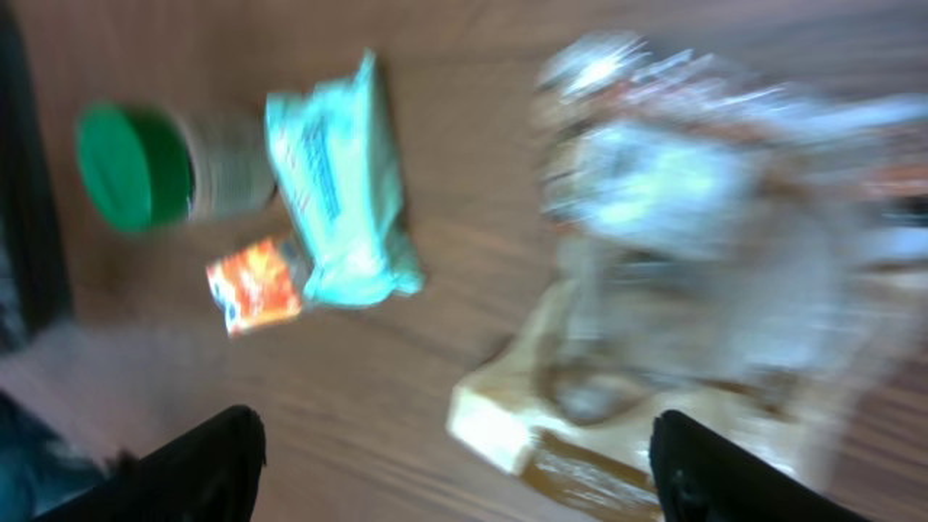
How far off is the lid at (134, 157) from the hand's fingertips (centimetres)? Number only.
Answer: 23.0
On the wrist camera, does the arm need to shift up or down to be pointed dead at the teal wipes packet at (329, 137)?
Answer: up
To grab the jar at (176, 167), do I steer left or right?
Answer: left
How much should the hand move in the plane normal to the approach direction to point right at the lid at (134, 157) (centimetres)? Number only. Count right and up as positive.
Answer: [-16.4, 2.1]
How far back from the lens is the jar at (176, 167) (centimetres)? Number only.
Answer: 24.1
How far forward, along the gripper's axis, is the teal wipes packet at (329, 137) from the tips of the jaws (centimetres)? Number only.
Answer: 17.2
